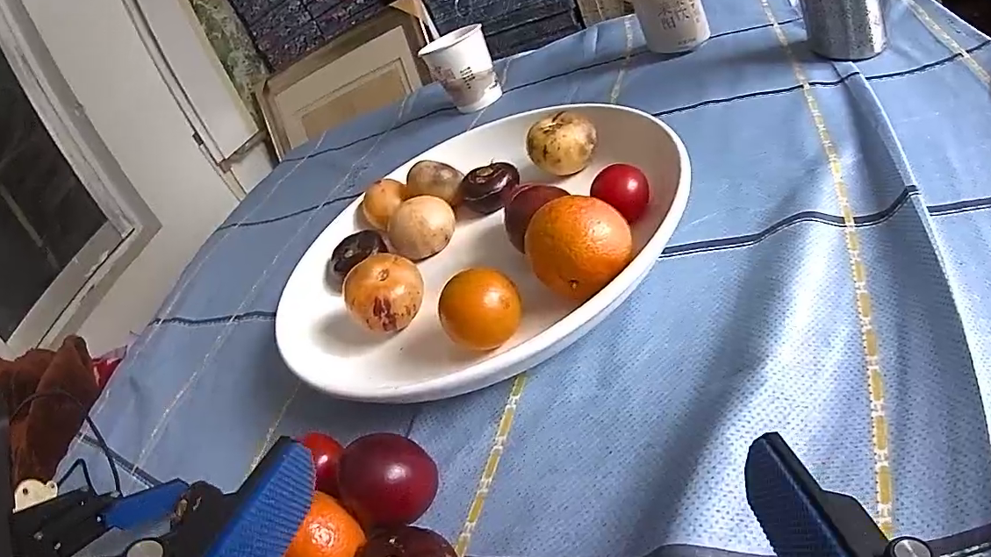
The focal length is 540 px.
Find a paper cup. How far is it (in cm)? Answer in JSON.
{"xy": [457, 60], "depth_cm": 52.2}
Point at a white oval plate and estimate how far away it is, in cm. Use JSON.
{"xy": [413, 365], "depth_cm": 26.4}
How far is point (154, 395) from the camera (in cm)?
38.5
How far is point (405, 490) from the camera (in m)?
0.190
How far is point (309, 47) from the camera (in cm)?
151.4
